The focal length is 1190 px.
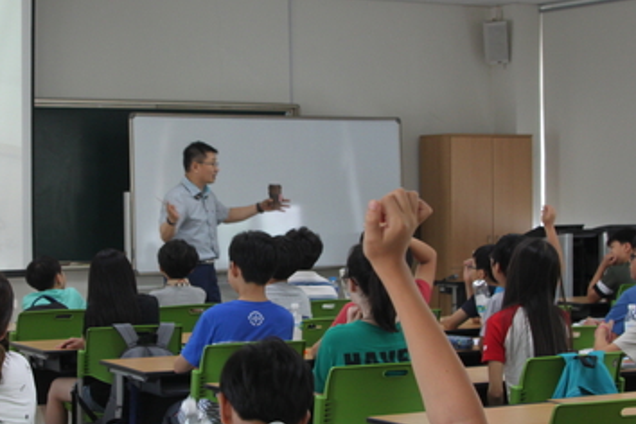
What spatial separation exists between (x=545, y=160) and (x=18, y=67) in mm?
5304

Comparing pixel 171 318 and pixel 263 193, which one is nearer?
pixel 171 318

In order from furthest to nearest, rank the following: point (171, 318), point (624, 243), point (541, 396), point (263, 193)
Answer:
point (263, 193), point (624, 243), point (171, 318), point (541, 396)

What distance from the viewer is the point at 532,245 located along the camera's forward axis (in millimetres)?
4376

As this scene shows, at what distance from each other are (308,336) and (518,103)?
251 inches

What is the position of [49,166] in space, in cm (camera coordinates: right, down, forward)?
(-213, -36, 934)

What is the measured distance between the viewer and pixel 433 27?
37.4ft

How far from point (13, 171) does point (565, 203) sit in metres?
5.37

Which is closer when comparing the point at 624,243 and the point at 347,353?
the point at 347,353

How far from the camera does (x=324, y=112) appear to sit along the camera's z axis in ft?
35.3

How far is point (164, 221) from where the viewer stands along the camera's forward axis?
933 cm

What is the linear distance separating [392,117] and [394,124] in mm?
96

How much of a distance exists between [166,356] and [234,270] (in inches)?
21.9

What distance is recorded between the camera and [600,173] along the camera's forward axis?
1111 cm

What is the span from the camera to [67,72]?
944 centimetres

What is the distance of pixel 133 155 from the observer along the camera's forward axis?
374 inches

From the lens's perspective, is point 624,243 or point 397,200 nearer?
point 397,200

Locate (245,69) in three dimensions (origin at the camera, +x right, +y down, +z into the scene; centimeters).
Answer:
(-63, -124, 1034)

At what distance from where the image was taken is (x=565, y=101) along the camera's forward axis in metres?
11.5

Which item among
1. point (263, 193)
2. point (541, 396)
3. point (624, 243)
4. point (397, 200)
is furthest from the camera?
point (263, 193)

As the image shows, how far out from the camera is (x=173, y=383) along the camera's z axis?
4950mm

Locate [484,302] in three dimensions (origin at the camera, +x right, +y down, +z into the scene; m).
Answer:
(0.87, 0.48, 6.28)

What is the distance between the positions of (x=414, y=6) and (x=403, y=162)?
1.47 m
